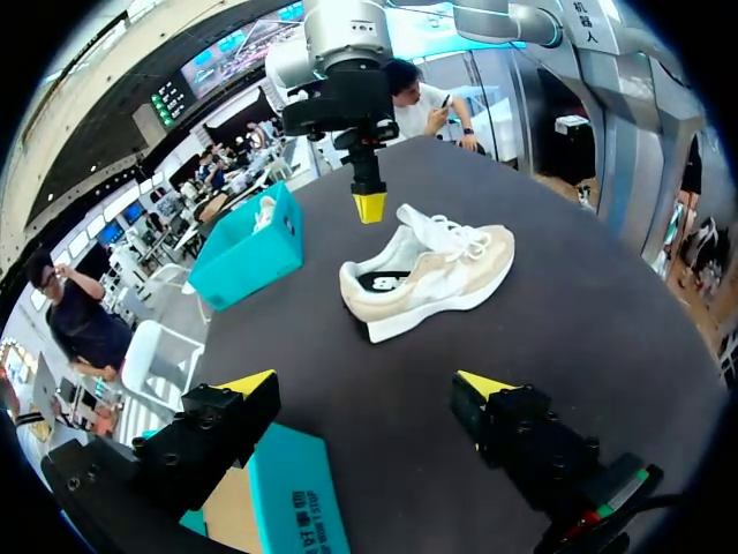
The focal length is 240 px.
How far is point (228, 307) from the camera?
60.0 centimetres

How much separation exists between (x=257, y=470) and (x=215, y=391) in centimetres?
16.1

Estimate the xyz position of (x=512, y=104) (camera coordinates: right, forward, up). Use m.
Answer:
(1.156, 1.283, 1.412)

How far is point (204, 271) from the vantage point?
20.30 inches

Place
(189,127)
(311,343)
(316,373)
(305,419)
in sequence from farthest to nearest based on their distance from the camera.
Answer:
1. (189,127)
2. (311,343)
3. (316,373)
4. (305,419)

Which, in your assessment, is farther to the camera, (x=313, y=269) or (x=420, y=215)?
(x=313, y=269)

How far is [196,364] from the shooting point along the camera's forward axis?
106.5 cm

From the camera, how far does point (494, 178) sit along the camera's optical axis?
0.548m

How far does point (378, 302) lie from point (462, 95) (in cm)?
267.0

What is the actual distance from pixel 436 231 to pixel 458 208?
274 millimetres

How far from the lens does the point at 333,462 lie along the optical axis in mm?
258

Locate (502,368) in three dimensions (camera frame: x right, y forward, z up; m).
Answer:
(0.174, 0.265, -0.110)

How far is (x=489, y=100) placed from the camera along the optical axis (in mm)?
1771

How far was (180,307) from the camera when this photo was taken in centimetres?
278.7

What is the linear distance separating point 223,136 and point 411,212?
6581mm

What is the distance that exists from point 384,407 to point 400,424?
0.108 ft

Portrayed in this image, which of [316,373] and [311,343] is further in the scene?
[311,343]

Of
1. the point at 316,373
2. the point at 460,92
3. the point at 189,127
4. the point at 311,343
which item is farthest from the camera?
the point at 189,127

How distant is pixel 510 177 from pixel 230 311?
0.840m

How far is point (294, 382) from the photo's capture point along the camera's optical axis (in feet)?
1.211

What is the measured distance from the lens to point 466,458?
0.209 meters

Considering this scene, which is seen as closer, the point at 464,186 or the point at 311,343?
the point at 311,343

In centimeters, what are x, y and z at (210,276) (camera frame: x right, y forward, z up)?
(-39.6, 52.8, 1.6)
